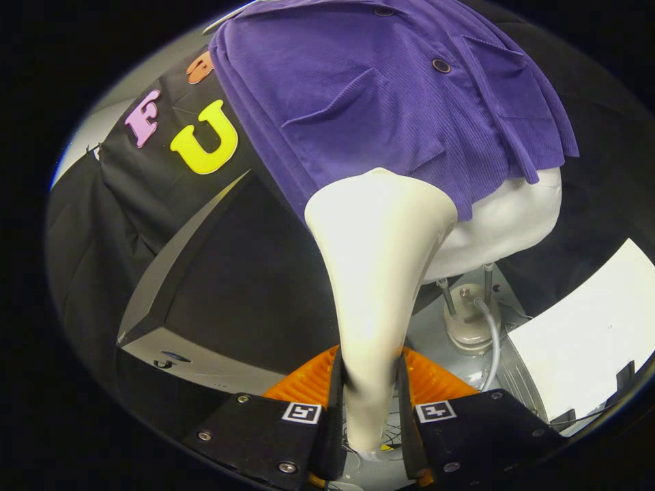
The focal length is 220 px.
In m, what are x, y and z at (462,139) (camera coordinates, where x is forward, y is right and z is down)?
(0.181, 0.136, -0.134)

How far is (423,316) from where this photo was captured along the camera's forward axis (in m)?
0.944

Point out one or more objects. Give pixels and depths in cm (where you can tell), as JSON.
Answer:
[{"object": "cream garment steamer", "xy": [379, 258], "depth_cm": 12.0}, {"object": "white mannequin torso", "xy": [505, 224], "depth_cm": 24.0}, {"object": "grey hose", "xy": [495, 340]}, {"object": "white panel", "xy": [593, 328]}, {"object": "purple ribbed jacket", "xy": [388, 102], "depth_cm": 18.3}]

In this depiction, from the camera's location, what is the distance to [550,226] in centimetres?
22.4

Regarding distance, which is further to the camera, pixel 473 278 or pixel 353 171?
pixel 473 278

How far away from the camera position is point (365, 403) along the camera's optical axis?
0.333 feet

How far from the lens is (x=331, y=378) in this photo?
0.311ft

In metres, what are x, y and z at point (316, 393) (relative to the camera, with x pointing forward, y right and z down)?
(0.081, -0.009, 0.077)

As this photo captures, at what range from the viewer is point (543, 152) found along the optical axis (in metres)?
0.155

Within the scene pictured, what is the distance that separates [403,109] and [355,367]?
265 millimetres

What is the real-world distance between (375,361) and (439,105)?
26.3cm

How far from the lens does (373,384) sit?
4.06 inches

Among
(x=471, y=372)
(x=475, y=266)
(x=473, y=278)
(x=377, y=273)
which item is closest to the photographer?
(x=377, y=273)

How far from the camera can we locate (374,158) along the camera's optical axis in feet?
0.749

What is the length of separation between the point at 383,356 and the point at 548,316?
459 mm

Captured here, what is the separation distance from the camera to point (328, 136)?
0.216 metres

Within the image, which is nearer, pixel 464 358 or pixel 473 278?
pixel 464 358

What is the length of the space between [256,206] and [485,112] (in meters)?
0.335
